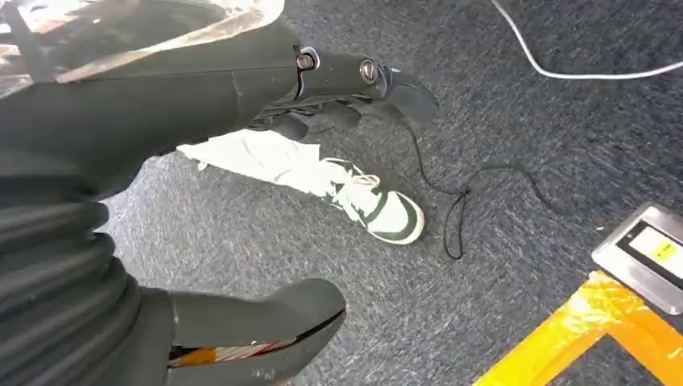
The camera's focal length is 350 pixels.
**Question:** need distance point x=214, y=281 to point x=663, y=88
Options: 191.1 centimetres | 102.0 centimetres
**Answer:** 102.0 centimetres

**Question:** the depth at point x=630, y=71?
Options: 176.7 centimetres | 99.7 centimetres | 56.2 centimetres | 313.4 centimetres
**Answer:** 56.2 centimetres

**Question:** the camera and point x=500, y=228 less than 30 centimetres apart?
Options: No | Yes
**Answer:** No

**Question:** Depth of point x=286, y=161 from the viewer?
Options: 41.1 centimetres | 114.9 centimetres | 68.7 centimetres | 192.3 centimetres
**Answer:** 68.7 centimetres

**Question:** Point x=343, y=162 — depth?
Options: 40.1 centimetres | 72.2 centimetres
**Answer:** 72.2 centimetres

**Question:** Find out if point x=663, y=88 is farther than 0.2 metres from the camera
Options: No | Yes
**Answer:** Yes

